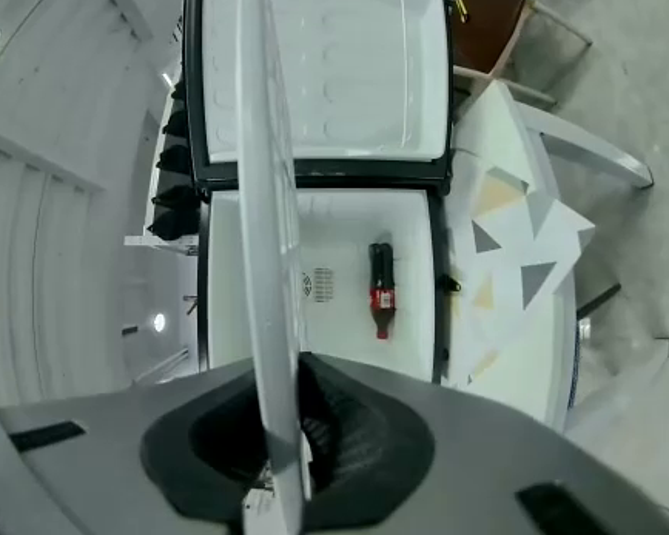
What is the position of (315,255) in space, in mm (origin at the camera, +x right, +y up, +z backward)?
(-50, 32, -609)

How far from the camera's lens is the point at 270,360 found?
0.245 feet

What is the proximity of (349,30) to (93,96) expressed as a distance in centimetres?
245.6

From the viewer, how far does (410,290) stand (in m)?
0.516

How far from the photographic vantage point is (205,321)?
1.218 ft

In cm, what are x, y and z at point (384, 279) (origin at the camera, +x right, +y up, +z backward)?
(12.3, -3.1, -58.0)

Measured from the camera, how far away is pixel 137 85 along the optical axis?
1.499 m

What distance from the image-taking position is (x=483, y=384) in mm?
357

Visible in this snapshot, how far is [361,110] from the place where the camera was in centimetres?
31.3

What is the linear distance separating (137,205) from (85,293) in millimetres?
1017

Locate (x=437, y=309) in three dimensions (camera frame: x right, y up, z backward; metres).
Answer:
(0.193, -0.079, -0.435)

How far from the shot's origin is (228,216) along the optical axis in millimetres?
426

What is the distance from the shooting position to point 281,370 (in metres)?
0.076

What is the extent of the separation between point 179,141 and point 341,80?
111.5 cm

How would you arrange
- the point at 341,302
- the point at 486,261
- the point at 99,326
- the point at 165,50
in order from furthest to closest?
the point at 165,50 > the point at 99,326 > the point at 341,302 > the point at 486,261

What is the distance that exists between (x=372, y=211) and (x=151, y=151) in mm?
2701

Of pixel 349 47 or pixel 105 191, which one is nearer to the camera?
pixel 349 47

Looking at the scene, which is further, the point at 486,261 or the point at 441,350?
the point at 441,350

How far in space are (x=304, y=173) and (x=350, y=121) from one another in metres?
0.110

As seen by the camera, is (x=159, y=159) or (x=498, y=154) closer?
(x=498, y=154)

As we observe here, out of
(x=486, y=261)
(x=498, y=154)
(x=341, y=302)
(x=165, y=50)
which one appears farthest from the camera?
(x=165, y=50)

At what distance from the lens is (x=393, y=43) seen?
10.29 inches

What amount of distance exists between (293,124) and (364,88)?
122mm
